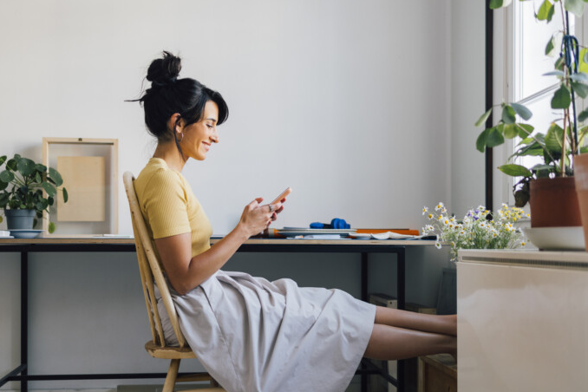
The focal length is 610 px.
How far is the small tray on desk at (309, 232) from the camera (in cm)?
250.8
